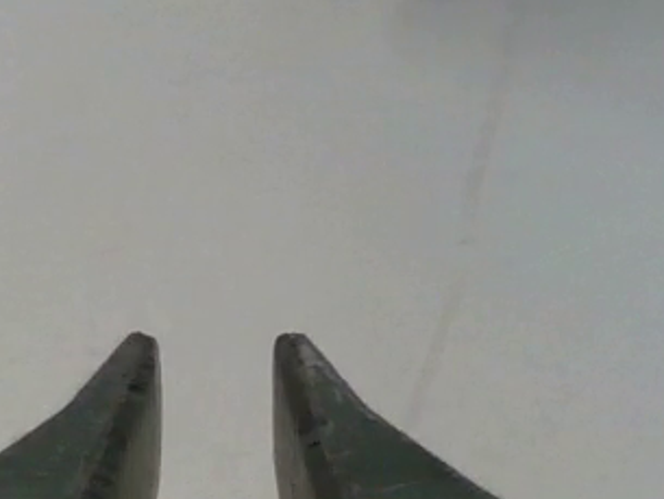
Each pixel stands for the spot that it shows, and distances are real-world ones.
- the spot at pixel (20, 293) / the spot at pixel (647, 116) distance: 0.148 meters
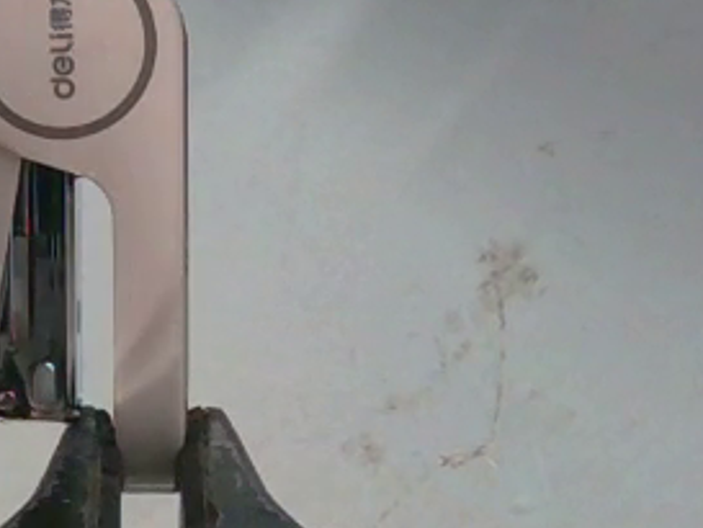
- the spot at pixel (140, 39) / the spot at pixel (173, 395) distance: 0.039 meters
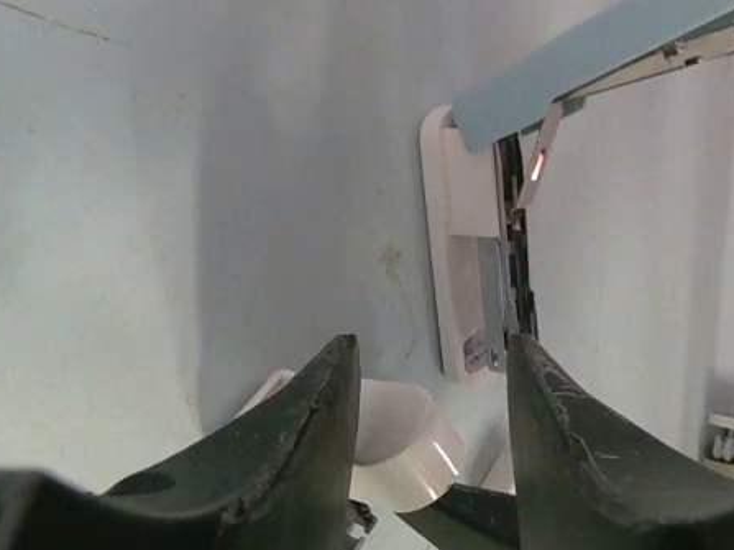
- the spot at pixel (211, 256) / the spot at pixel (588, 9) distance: 0.231 meters
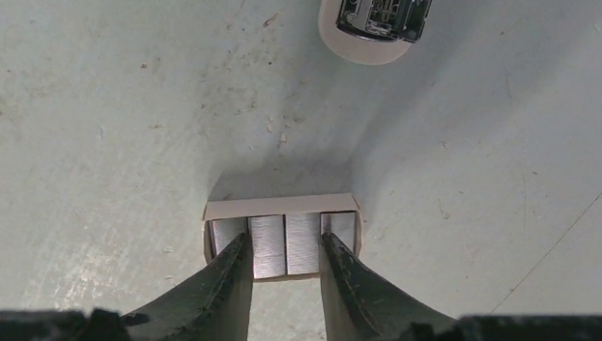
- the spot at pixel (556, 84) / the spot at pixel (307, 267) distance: 0.111 meters
